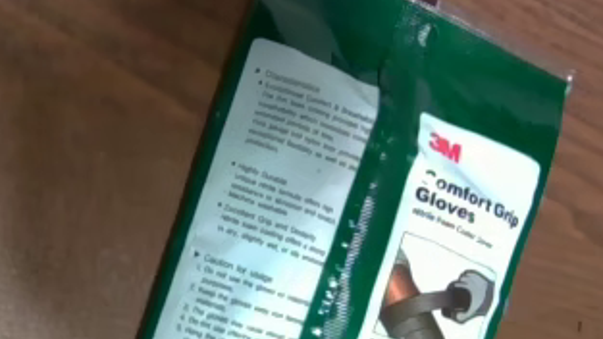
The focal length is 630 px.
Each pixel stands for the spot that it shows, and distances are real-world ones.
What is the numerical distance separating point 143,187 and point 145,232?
15 mm

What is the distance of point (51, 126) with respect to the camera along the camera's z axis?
0.205 m

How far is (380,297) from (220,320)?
6.0 cm

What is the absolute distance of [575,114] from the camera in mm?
287

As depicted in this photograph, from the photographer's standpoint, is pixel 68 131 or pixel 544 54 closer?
pixel 68 131

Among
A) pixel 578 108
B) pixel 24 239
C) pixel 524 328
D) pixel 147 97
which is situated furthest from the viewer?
pixel 578 108

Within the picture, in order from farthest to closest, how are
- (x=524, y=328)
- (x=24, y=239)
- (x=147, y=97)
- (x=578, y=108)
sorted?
1. (x=578, y=108)
2. (x=524, y=328)
3. (x=147, y=97)
4. (x=24, y=239)

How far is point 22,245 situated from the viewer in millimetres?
197

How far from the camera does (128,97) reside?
21.6 centimetres

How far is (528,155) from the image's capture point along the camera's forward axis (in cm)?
27.0

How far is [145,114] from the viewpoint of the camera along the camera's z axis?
218 mm

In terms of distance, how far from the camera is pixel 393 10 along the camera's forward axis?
0.256m

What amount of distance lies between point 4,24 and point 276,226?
0.115 m

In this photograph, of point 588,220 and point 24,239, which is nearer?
point 24,239

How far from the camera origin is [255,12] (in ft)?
0.770

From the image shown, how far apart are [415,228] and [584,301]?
95 mm

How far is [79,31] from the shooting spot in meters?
0.213

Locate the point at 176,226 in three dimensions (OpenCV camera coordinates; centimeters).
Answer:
(-4.4, 2.0, 21.6)

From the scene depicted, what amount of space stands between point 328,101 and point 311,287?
6.8cm

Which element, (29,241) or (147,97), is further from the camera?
(147,97)

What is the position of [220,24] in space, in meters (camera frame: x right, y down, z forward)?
(-0.030, -0.053, 0.232)

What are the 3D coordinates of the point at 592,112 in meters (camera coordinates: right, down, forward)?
(0.125, -0.024, 0.291)

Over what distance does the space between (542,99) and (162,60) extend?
0.524 feet
